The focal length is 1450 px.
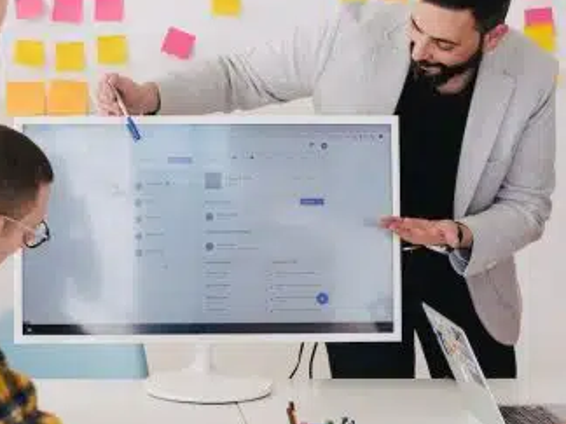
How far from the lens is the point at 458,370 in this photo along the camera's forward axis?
2292 mm

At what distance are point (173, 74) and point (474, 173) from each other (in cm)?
62

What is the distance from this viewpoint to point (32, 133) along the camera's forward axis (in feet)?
7.63

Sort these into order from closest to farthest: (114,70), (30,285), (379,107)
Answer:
(30,285) → (379,107) → (114,70)

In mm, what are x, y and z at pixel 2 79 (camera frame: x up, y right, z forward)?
(347, -732, 3784)

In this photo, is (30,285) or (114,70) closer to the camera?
(30,285)

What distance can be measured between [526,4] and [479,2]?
132 cm

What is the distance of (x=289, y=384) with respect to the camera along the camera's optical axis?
2.51 metres

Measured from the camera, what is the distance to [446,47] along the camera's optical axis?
2.63m

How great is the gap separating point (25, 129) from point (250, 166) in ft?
1.21

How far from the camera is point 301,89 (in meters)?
2.94

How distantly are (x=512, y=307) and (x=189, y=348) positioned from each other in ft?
4.24

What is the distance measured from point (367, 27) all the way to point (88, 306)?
0.83 m

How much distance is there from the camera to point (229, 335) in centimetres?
236

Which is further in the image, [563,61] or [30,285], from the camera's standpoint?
[563,61]

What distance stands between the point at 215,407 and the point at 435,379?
19.0 inches

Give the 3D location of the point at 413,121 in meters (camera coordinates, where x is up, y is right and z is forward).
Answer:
(0.17, 0.24, 2.75)

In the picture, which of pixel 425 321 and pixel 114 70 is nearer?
pixel 425 321

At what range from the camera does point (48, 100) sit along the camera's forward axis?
3788 mm

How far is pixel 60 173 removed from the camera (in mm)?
2342

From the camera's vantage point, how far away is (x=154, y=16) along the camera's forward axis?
3796 millimetres

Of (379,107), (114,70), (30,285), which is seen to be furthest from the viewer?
(114,70)

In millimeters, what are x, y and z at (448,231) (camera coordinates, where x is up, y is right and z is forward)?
(-33, 283, 2501)
